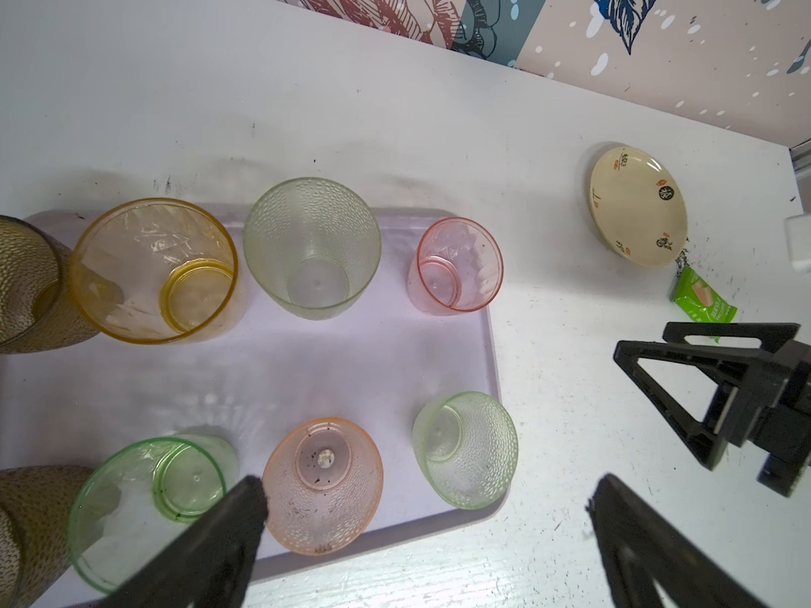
Along the gripper's pointing direction, how far is the fingertip plane from the tray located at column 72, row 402?
Options: 13.1 cm | 45.7 cm | 24.5 cm
-> 13.1 cm
Is the tray left or right of the robot hand?
Options: right | left
-> left
